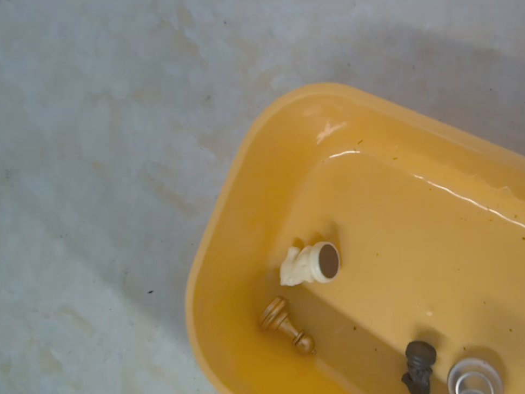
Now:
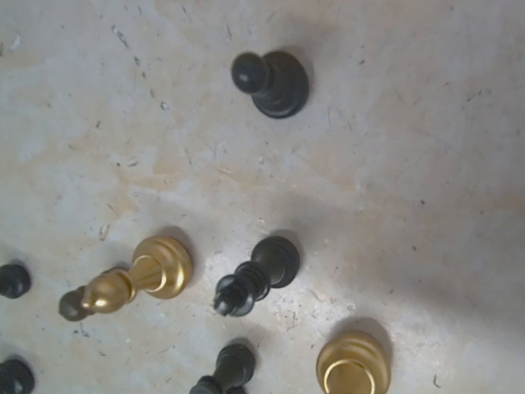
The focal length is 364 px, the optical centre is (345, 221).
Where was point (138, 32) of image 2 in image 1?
out of view
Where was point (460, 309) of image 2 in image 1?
out of view
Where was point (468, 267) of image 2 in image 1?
out of view
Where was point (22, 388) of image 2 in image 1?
out of view
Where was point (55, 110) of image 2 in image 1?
out of view
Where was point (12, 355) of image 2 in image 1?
out of view
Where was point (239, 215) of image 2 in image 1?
out of view
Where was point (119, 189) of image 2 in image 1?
out of view
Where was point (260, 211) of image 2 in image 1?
out of view
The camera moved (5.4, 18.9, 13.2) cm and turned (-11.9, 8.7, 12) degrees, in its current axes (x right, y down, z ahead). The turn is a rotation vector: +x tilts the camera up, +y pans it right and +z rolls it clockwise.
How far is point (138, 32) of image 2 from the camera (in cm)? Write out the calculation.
Same point in image 1: out of view, so can't triangulate
Estimated depth ~ 14.0 cm
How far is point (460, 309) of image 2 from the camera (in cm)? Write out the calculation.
Same point in image 1: out of view, so can't triangulate
Estimated depth ~ 13.9 cm
